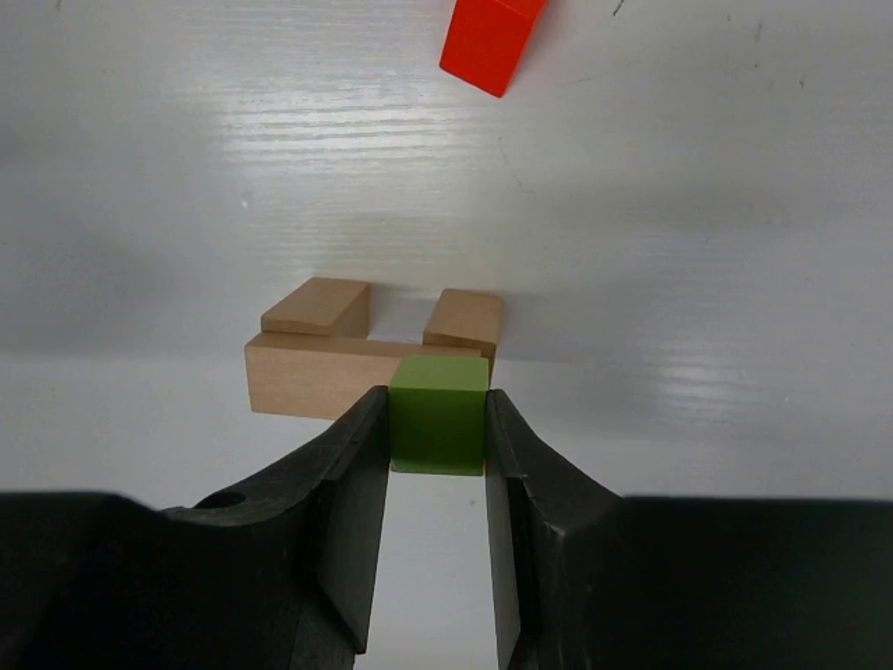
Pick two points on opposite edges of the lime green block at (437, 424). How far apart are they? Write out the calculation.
Actual span ≈ 3.2 cm
Edge pixels: (435, 472), (440, 356)
Span in pixels = sqrt((440 - 435)^2 + (472 - 356)^2) = 116 px
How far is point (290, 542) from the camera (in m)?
0.058
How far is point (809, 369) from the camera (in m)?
0.218
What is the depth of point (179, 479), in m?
0.274
